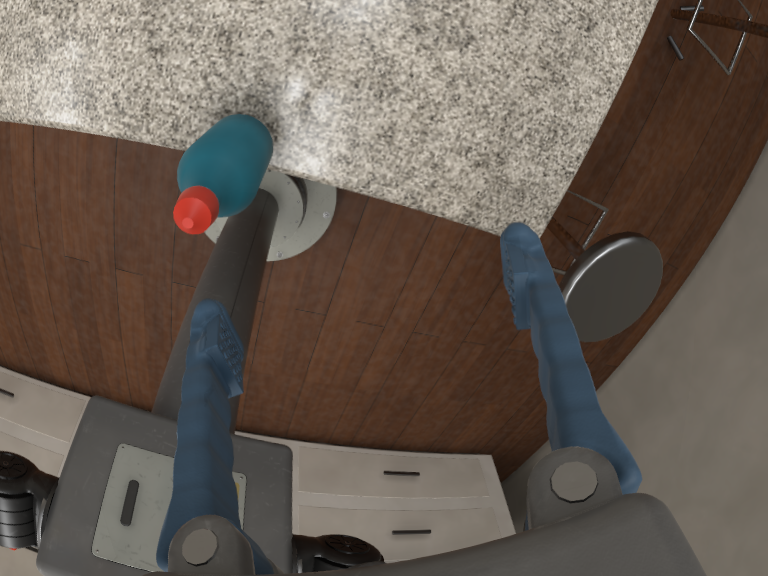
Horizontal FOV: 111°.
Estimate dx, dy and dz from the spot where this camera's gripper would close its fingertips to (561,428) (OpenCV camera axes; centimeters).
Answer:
(4.8, 3.0, -9.8)

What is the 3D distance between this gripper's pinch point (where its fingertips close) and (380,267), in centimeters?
145.4

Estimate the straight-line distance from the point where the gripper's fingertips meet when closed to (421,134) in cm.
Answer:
26.8

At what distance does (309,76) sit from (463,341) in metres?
1.747

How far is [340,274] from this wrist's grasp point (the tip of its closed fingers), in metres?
1.459

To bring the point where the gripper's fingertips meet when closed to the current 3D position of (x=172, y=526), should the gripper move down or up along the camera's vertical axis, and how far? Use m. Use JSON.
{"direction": "down", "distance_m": 0.055}

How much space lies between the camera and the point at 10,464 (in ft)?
1.010

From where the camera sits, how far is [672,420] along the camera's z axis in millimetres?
1807

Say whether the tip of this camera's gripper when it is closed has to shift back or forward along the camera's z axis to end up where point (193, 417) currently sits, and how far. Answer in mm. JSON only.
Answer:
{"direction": "back", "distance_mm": 70}

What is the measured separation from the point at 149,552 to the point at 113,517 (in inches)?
2.35

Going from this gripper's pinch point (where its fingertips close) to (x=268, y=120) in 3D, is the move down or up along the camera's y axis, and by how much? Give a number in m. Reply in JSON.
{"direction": "up", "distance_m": 0.167}

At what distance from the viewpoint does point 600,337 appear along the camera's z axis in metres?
1.041

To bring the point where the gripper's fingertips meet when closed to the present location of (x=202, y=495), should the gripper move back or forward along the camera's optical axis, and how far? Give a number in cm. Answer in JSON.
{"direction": "back", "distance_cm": 9.6}

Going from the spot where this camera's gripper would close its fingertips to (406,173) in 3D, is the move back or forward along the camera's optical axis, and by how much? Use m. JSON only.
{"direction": "forward", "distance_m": 0.235}

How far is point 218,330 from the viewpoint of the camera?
0.487 feet

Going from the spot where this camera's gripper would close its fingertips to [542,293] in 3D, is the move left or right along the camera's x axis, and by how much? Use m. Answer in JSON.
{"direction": "right", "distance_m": 0.061}

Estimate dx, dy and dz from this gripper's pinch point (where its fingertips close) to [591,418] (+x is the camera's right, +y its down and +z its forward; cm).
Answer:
(5.5, 2.8, -10.0)

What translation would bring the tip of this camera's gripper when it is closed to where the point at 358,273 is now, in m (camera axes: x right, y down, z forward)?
(-0.096, -0.061, 1.456)

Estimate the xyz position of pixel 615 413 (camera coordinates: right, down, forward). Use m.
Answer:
(1.539, 0.834, 2.240)

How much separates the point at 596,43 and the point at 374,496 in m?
2.323
